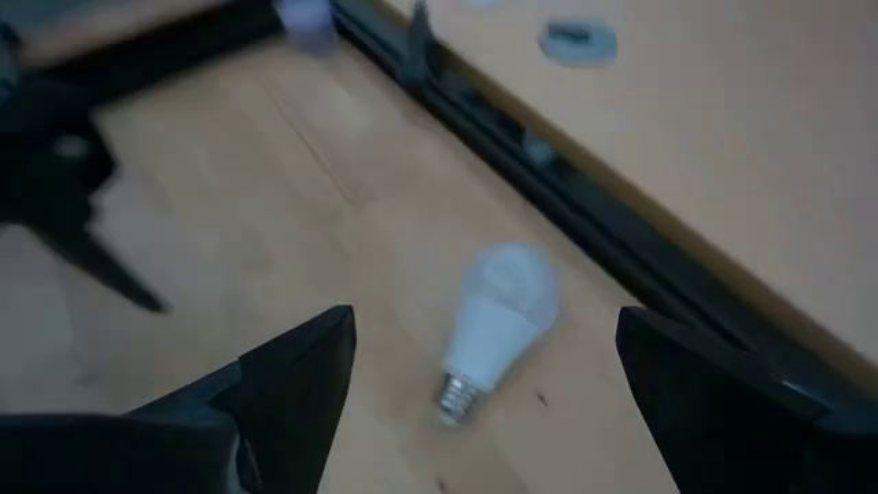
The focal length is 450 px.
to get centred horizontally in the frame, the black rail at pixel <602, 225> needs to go left.
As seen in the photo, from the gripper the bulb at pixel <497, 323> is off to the right.
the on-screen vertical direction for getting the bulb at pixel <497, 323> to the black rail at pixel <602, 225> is up
